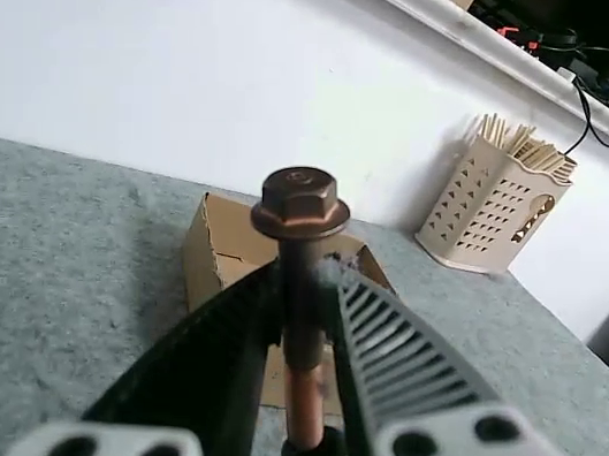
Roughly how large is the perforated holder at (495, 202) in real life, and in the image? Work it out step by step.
True span ≈ 15.7 cm
Opposite edges: (458, 268), (520, 164)
Span in the image = √((520 − 458)² + (268 − 164)²) = 121 px
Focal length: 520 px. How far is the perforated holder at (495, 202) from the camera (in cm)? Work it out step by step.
Depth = focal length × true span ÷ span in the image = 520 × 15.7 ÷ 121 = 67.5 cm
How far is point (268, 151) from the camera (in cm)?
55.7
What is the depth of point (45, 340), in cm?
27.6
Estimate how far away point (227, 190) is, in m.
0.556
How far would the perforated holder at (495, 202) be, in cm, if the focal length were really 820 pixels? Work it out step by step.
Depth = focal length × true span ÷ span in the image = 820 × 15.7 ÷ 121 = 106.4 cm
